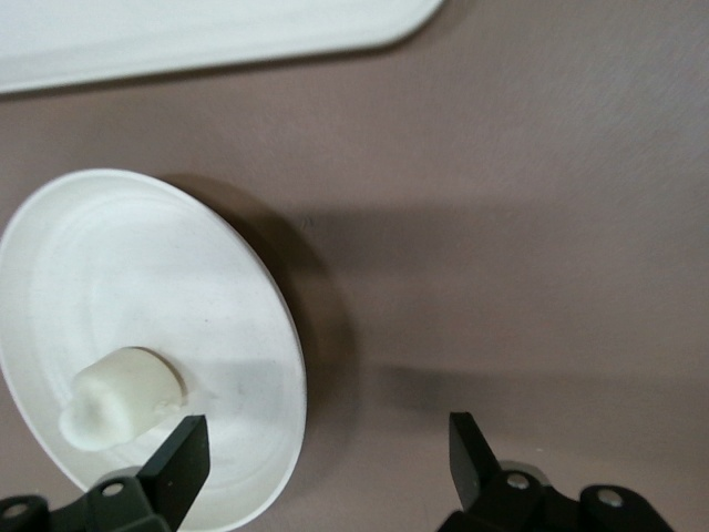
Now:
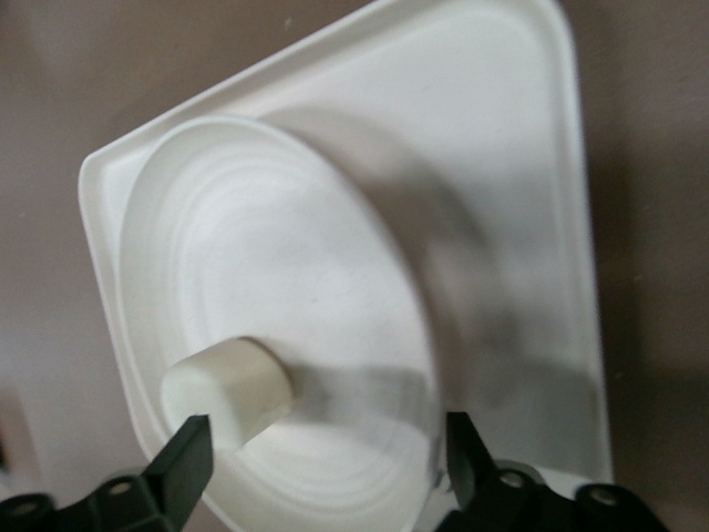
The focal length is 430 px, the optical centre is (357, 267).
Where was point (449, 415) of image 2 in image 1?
on the gripper
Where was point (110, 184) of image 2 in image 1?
out of view
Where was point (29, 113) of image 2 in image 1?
out of view
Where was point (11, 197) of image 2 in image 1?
out of view
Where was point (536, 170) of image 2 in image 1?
out of view
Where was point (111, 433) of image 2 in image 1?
out of view
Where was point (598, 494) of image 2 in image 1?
on the gripper
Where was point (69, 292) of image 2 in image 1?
out of view
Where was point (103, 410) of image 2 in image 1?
out of view
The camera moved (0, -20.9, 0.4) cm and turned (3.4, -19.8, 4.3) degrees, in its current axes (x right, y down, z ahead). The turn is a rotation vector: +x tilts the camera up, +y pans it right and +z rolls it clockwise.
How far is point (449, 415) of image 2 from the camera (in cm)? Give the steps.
In image 1: it moves with the camera, so can't triangulate
Estimated depth ≈ 14.5 cm
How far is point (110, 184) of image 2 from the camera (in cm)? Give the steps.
In image 1: out of view, so can't triangulate
Estimated depth ≈ 27.7 cm
